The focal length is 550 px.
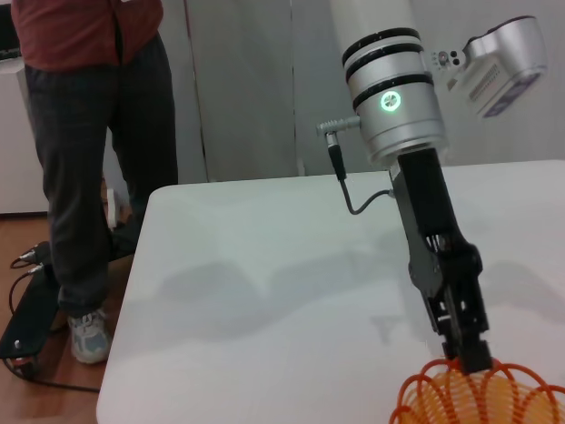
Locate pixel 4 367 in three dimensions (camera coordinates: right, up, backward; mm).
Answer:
(-780, -435, -1562)

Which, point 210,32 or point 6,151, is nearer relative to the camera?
point 210,32

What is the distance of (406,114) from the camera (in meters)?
0.378

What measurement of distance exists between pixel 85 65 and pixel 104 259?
545mm

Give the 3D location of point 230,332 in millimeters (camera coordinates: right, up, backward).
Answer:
(-47, -108, -495)

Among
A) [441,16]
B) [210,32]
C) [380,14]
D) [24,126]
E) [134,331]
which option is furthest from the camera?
[24,126]

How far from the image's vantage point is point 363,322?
0.507m

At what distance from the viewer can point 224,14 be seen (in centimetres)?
167.7

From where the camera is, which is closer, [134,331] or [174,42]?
[134,331]

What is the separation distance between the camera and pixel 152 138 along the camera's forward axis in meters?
1.416

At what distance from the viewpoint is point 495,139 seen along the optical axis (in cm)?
122.4

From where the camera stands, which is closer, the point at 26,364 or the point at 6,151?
the point at 26,364

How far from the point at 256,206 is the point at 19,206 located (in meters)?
1.714

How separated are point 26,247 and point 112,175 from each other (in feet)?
1.357

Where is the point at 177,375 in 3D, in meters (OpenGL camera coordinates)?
(-0.085, -0.133, -0.451)

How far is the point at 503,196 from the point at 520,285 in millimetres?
196

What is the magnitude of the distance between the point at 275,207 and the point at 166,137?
2.725 feet

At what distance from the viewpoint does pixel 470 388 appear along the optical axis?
1.230 feet

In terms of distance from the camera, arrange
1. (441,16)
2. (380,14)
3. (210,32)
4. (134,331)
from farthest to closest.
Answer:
(210,32), (441,16), (134,331), (380,14)

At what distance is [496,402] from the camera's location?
1.213 ft

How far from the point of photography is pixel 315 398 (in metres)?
0.429

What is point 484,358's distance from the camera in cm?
36.8

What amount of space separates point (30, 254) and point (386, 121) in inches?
65.30
